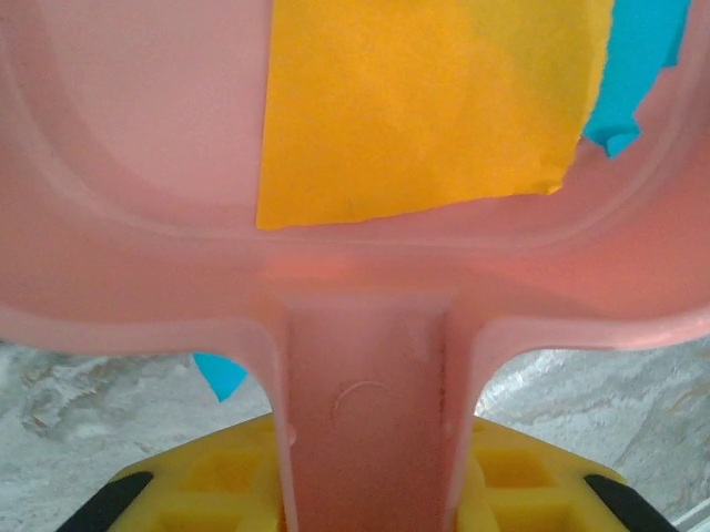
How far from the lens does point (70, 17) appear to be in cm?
7.3

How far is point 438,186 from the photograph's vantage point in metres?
0.08

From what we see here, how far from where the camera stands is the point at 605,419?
26.4 centimetres

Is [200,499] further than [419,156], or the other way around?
[419,156]

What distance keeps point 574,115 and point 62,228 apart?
3.59 inches

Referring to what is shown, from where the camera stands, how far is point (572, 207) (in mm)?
83

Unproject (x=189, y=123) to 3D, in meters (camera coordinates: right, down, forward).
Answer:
(-0.031, -0.026, 0.079)

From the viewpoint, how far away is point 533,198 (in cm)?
8.5

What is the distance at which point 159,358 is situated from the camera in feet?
0.82

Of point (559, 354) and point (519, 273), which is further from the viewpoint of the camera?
point (559, 354)

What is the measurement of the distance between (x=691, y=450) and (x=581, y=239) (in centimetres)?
27.8

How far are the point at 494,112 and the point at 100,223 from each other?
74 millimetres

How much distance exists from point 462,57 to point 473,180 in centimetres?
2.2

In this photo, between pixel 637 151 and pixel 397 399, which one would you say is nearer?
pixel 397 399

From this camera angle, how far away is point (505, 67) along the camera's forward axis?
76mm

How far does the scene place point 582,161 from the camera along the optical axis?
0.08m

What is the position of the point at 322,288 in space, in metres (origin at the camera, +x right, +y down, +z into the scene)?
(-0.005, 0.003, 0.060)
